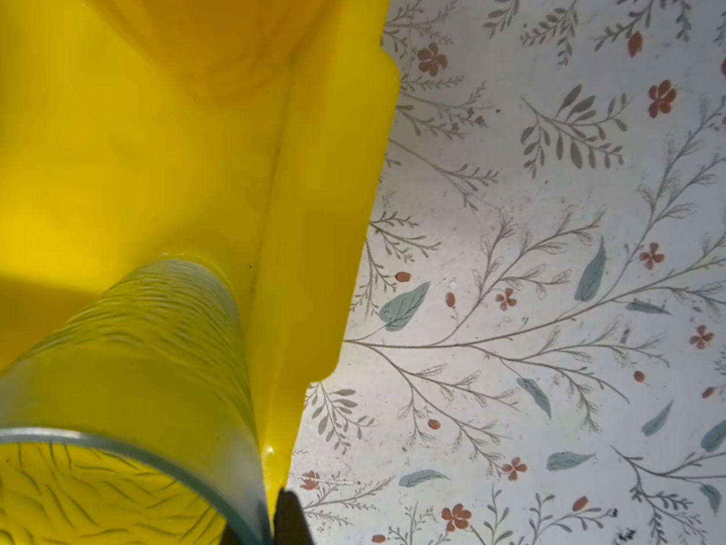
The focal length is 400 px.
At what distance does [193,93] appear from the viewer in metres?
0.177

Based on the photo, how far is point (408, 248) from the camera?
0.750 ft

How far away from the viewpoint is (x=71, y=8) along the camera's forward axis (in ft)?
0.509

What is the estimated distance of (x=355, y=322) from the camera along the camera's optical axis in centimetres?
22.6

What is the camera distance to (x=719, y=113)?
0.883ft

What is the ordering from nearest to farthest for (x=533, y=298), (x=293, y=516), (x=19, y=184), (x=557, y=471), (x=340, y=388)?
(x=293, y=516)
(x=19, y=184)
(x=340, y=388)
(x=533, y=298)
(x=557, y=471)

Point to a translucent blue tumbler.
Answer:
(90, 433)

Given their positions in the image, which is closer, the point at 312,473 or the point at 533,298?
the point at 312,473

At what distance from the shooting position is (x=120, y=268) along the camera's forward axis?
178mm

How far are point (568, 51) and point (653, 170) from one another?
0.262ft

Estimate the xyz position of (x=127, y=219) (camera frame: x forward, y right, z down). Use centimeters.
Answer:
(17.6, -11.5, -2.5)

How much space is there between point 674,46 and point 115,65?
0.283 meters

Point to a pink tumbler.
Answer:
(201, 15)

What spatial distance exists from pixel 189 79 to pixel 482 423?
0.242m

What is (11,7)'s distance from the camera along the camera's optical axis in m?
0.147

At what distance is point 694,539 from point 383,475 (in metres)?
0.225

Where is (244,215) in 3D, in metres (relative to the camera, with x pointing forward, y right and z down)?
(0.193, -0.061, -0.027)

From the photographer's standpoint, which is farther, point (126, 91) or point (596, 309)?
point (596, 309)

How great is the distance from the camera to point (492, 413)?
0.262 metres
